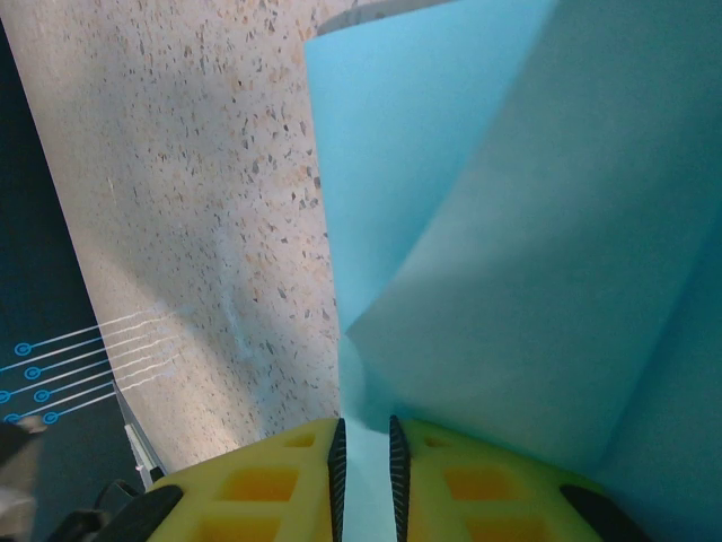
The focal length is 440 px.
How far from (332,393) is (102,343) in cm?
63.3

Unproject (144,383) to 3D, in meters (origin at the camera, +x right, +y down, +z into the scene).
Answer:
(-0.197, 0.098, 0.398)

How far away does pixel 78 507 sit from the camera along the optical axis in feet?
2.210

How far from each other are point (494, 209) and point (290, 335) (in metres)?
0.083

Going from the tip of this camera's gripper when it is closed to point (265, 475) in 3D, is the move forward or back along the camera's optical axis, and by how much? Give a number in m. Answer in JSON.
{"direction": "back", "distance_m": 0.023}

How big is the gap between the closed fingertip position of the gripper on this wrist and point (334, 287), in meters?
0.034

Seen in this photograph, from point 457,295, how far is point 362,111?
36mm

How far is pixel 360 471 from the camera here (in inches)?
4.51

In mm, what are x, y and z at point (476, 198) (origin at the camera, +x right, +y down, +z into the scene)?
(16, -11, 64)

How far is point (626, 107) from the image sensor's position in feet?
0.153

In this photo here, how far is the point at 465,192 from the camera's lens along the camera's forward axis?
0.065 meters

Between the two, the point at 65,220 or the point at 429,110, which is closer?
the point at 429,110

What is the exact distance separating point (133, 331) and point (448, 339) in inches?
14.03

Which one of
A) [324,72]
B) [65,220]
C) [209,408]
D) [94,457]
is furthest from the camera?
[94,457]

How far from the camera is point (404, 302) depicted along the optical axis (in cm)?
8.2

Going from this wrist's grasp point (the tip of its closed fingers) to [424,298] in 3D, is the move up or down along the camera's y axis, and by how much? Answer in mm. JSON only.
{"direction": "up", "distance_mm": 31}

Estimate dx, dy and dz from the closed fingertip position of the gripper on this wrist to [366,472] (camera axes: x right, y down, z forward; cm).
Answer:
(-0.1, 1.6, 1.9)

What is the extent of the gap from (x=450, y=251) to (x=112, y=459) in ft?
2.599

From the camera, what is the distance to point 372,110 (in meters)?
0.075

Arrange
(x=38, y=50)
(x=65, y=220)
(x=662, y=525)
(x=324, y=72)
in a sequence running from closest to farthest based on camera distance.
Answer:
(x=662, y=525) < (x=324, y=72) < (x=38, y=50) < (x=65, y=220)

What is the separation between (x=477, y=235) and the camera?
0.215 feet

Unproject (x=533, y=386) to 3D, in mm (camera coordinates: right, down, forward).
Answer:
(25, 17, 65)

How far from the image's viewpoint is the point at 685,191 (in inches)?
1.76

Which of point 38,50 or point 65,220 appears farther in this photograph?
point 65,220

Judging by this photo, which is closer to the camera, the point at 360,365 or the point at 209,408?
the point at 360,365

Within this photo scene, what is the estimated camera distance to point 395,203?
0.253ft
